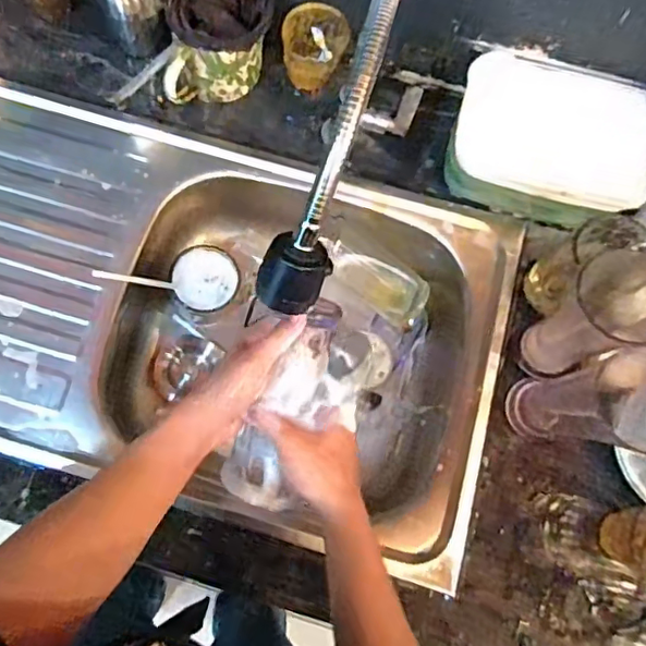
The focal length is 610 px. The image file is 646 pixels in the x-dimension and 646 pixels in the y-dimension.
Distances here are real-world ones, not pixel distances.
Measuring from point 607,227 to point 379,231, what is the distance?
234mm

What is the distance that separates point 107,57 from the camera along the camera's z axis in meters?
0.705

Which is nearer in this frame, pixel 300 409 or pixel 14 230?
pixel 300 409

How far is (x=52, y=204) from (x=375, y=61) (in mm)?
428

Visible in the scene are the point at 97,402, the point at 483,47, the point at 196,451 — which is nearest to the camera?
the point at 196,451

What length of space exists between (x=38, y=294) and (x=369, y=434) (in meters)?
0.421

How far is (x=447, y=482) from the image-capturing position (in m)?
0.630

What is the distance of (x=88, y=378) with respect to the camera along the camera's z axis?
2.002 ft

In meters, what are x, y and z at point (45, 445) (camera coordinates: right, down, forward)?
(-0.275, 0.121, 0.570)

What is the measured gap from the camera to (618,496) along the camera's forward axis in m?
0.645

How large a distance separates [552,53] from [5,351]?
2.110 feet

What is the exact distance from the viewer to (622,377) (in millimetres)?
629

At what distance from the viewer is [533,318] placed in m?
0.682

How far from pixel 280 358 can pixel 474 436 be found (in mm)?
254

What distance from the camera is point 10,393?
0.594 m

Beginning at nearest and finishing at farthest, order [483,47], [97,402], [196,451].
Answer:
[196,451] < [97,402] < [483,47]

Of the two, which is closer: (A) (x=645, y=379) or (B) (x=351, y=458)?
(B) (x=351, y=458)

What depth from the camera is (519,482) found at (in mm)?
646

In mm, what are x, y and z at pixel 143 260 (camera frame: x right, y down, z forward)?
(-224, -77, 731)

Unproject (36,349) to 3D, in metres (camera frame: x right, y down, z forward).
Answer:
(-0.302, 0.028, 0.606)

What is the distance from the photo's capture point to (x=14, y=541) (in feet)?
1.314

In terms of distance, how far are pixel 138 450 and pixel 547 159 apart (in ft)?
1.610

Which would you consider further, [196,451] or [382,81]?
[382,81]
